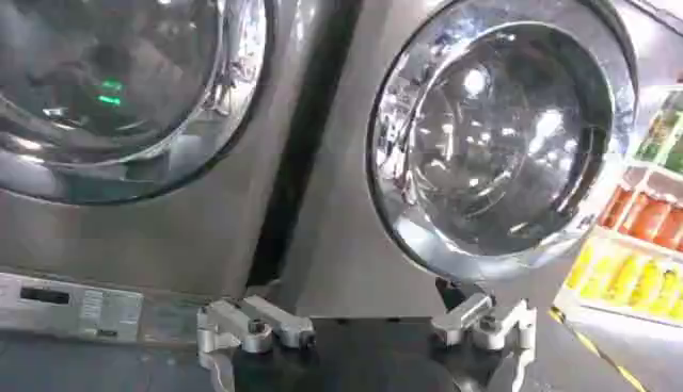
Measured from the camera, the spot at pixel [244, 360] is 13 centimeters away.
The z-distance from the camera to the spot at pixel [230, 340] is 14 centimeters.
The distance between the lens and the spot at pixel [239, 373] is 12 centimeters.
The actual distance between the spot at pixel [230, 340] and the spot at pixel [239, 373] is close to 2 centimeters.
